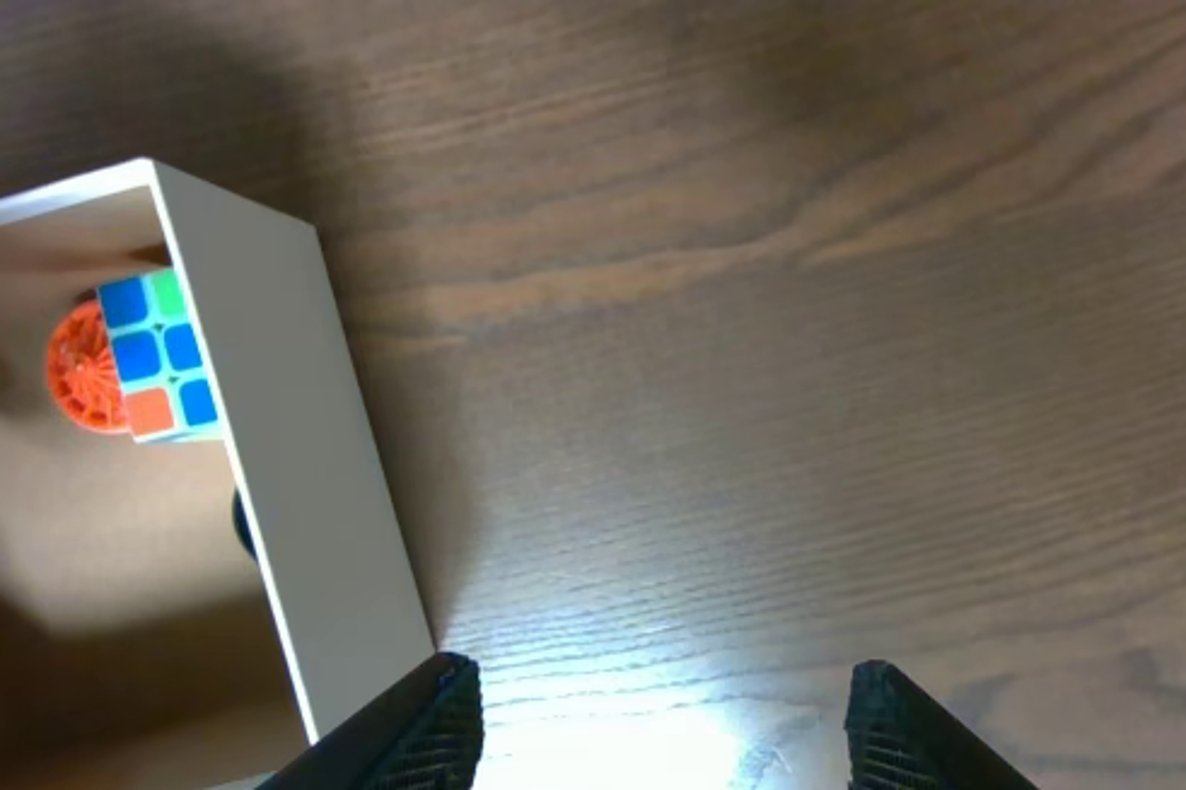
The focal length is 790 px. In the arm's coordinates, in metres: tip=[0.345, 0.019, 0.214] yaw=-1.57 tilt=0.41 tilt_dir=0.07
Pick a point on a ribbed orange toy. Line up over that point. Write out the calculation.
Ribbed orange toy: at (78, 361)
Where the gripper would land: (678, 506)
Offset right in the image ≈ -0.223 m
Offset up in the image ≈ 0.055 m
Image right, in the arm's axes = (cos(yaw), sin(yaw)) = (cos(-1.57), sin(-1.57)) = (0.001, -1.000)
Image up, in the arm's axes = (-sin(yaw), cos(yaw)) = (1.000, 0.001)
Move = offset right × image right + offset up × image up = -0.223 × (0.001, -1.000) + 0.055 × (1.000, 0.001) = (0.055, 0.223) m
Goal = tip + move = (0.345, 0.019) + (0.055, 0.223) = (0.400, 0.242) m
Distance to move = √(0.055² + 0.223²) = 0.230 m
Already lined up (within 0.02 m)? 0.230 ≥ 0.02, so no
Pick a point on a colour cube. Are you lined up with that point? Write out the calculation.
Colour cube: at (165, 382)
Where the gripper would land: (678, 506)
Offset right in the image ≈ -0.173 m
Offset up in the image ≈ 0.046 m
Image right, in the arm's axes = (cos(yaw), sin(yaw)) = (cos(-1.57), sin(-1.57)) = (0.001, -1.000)
Image up, in the arm's axes = (-sin(yaw), cos(yaw)) = (1.000, 0.001)
Move = offset right × image right + offset up × image up = -0.173 × (0.001, -1.000) + 0.046 × (1.000, 0.001) = (0.046, 0.173) m
Goal = tip + move = (0.345, 0.019) + (0.046, 0.173) = (0.391, 0.192) m
Distance to move = √(0.046² + 0.173²) = 0.179 m
Lined up (within 0.02 m)? 0.179 ≥ 0.02, so no
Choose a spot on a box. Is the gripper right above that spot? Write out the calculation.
Box: at (131, 660)
Where the gripper would land: (678, 506)
Offset right in the image ≈ -0.230 m
Offset up in the image ≈ -0.069 m
Image right, in the arm's axes = (cos(yaw), sin(yaw)) = (cos(-1.57), sin(-1.57)) = (0.001, -1.000)
Image up, in the arm's axes = (-sin(yaw), cos(yaw)) = (1.000, 0.001)
Move = offset right × image right + offset up × image up = -0.230 × (0.001, -1.000) + (-0.069) × (1.000, 0.001) = (-0.069, 0.230) m
Goal = tip + move = (0.345, 0.019) + (-0.069, 0.230) = (0.276, 0.249) m
Distance to move = √((-0.069)² + 0.230²) = 0.240 m
Lined up (within 0.02 m)? 0.240 ≥ 0.02, so no
